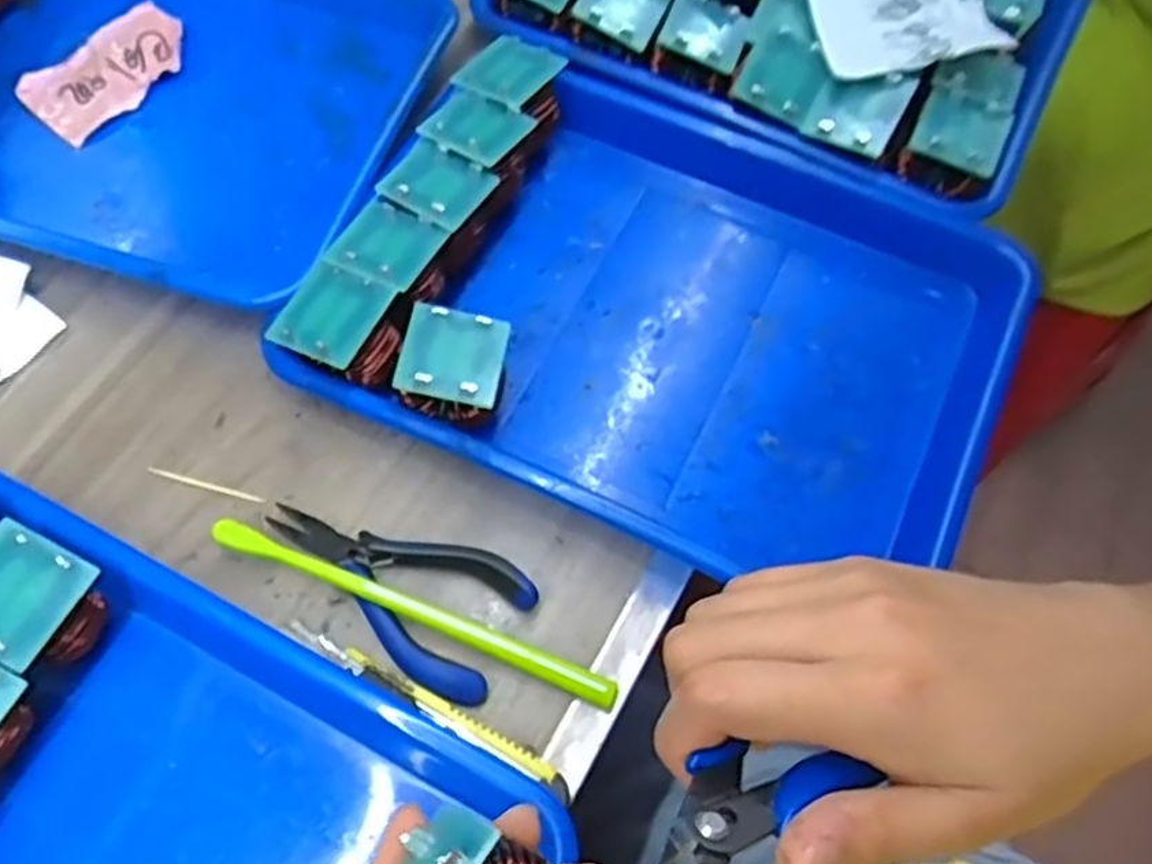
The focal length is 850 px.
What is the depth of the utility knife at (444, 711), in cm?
36.0
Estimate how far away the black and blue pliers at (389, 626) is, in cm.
38.2
